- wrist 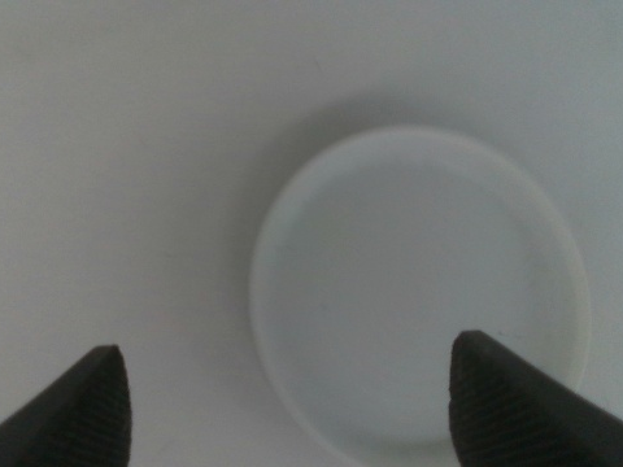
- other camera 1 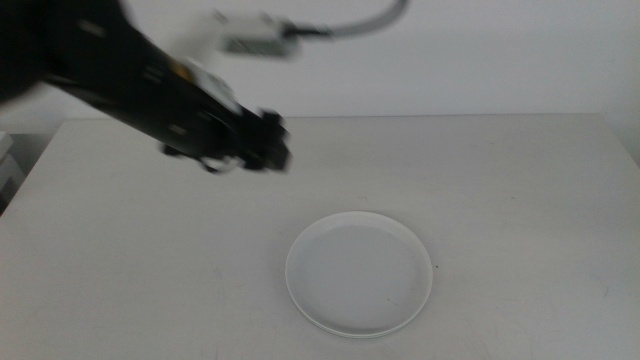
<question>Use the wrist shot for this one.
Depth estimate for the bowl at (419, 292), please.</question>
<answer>34.2 cm.</answer>
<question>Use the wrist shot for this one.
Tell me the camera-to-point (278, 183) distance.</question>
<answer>34.4 cm.</answer>
